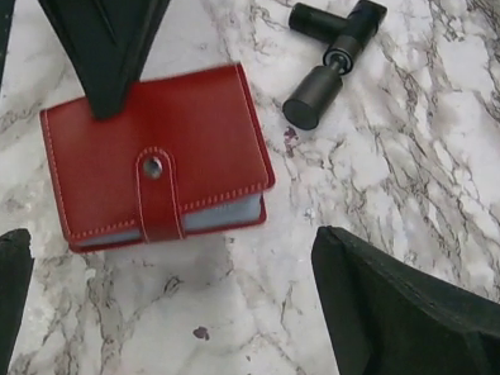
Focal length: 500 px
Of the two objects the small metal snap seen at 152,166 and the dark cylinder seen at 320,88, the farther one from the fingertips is the dark cylinder.
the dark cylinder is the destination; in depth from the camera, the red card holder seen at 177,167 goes farther
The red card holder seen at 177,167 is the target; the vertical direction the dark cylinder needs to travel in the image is down.
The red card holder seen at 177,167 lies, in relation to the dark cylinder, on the left side of it in the image.
